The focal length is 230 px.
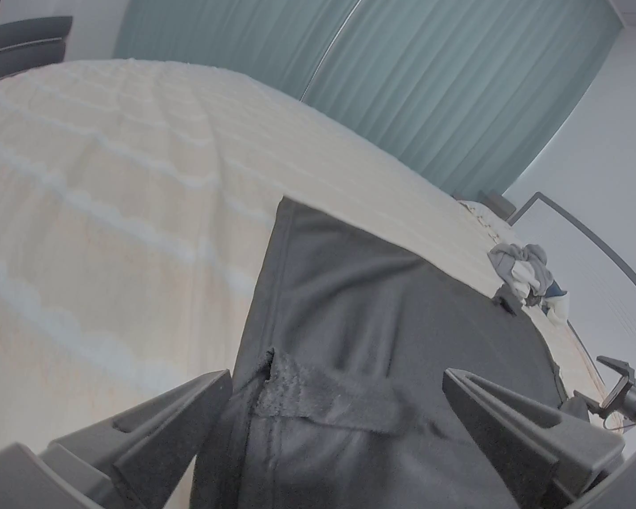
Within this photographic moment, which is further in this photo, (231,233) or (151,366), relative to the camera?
(231,233)

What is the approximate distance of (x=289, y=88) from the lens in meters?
1.341

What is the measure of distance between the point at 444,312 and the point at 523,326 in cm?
31.3

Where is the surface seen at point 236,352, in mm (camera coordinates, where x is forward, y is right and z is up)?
(110, -43, -50)

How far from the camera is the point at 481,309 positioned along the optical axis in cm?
29.9

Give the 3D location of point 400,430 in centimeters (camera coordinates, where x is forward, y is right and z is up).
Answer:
(10.8, 4.7, -10.2)

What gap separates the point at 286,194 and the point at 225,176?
0.223 ft

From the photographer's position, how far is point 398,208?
44.6 centimetres

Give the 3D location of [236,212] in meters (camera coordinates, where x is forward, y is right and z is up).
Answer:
(0.190, -0.069, 0.035)

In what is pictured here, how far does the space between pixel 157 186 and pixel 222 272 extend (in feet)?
0.331

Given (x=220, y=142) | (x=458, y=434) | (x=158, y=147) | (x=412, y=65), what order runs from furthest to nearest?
(x=412, y=65), (x=220, y=142), (x=158, y=147), (x=458, y=434)

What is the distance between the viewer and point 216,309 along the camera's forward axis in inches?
4.73

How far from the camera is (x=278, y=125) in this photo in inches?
18.62

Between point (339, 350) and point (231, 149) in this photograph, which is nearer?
point (339, 350)

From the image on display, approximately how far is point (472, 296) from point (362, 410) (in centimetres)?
29.9

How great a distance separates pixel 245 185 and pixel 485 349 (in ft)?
1.083

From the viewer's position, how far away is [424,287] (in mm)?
248

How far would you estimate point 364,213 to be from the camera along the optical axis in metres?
0.328

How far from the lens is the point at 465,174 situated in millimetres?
1550

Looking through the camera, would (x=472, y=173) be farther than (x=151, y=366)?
Yes

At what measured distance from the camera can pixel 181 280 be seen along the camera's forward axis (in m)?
0.124

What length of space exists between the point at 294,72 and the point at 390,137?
2.554ft

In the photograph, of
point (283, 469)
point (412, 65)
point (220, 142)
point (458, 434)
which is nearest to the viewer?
point (283, 469)
